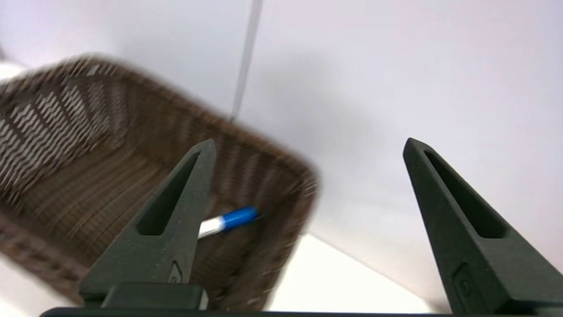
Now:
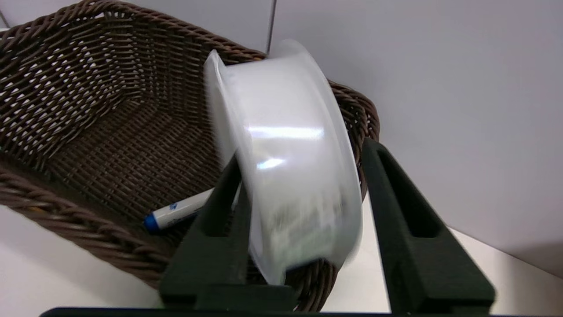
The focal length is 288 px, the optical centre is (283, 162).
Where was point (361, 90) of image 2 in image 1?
[306, 157]
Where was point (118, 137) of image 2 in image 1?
[94, 175]
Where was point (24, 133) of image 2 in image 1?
[4, 168]
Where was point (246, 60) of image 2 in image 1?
[213, 124]
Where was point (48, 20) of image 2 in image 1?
[49, 75]
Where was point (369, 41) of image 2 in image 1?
[311, 122]
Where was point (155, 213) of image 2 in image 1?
hidden
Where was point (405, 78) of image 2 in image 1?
[338, 153]
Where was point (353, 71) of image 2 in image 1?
[299, 142]
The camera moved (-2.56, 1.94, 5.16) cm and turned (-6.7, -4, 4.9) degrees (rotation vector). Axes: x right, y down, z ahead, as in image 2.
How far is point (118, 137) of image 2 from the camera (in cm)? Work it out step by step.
In image 1: (94, 175)
Lens distortion: small
Without the rotation = (94, 175) rotated by (6.7, 4, -4.9) degrees = (122, 156)
Parallax in y = 156 - 137 = 19 px
Pixels from centre = 156 - 162 = -6 px
Depth = (focal length × move down - pixels from centre × move ahead) / parallax = (288 × 1.94 - (-6) × 5.16) / 19 = (558.72 - (-30.96)) / 19 = 589.68 / 19 = 31.0 cm
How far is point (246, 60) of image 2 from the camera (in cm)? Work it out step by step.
In image 1: (213, 124)
Lens distortion: small
Without the rotation = (213, 124) rotated by (6.7, 4, -4.9) degrees = (228, 95)
Parallax in y = 95 - 60 = 35 px
Pixels from centre = 95 - 162 = -67 px
Depth = (focal length × move down - pixels from centre × move ahead) / parallax = (288 × 1.94 - (-67) × 5.16) / 35 = (558.72 - (-345.72)) / 35 = 904.44 / 35 = 25.8 cm
